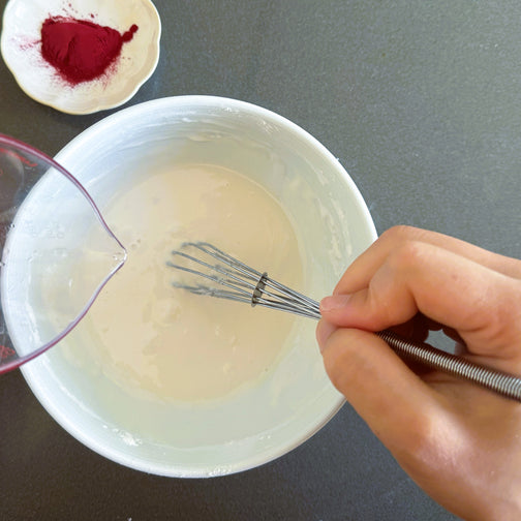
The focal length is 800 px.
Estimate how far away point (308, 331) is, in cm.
40.2
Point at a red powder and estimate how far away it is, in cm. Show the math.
Position in the image: (81, 47)
Edges: (40, 46), (121, 49)
Apparent size = sqrt((121 - 40)**2 + (49 - 46)**2) = 81 px
Real size ~ 4.3 cm
Depth = focal length * real size / apparent size = 800 * 4.3 / 81 = 42.5 cm
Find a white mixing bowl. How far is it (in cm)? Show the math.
Position in the image: (323, 267)
Edges: (174, 474), (248, 105)
Apparent size = sqrt((248 - 174)**2 + (474 - 105)**2) = 376 px
Real size ~ 18.1 cm
Depth = focal length * real size / apparent size = 800 * 18.1 / 376 = 38.5 cm
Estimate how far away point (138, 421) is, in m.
0.396
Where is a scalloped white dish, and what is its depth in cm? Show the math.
Position in the image: (83, 11)
Edges: (0, 38), (159, 32)
Apparent size = sqrt((159 - 0)**2 + (38 - 32)**2) = 159 px
Real size ~ 8.5 cm
Depth = focal length * real size / apparent size = 800 * 8.5 / 159 = 42.8 cm
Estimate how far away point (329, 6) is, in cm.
44.1
